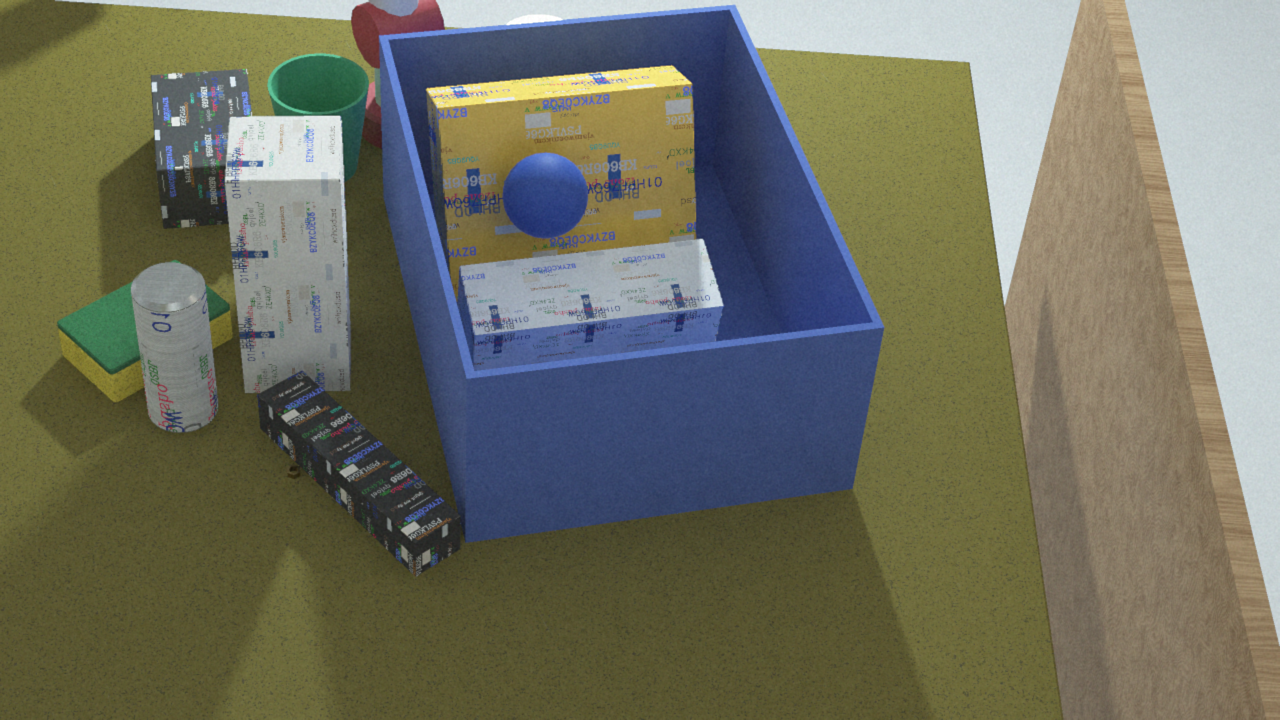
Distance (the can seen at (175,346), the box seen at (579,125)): 0.4 meters
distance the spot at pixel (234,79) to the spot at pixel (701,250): 0.5 meters
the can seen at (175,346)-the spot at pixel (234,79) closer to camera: The can seen at (175,346)
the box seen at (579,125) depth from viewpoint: 1.7 meters
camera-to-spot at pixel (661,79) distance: 1.7 meters
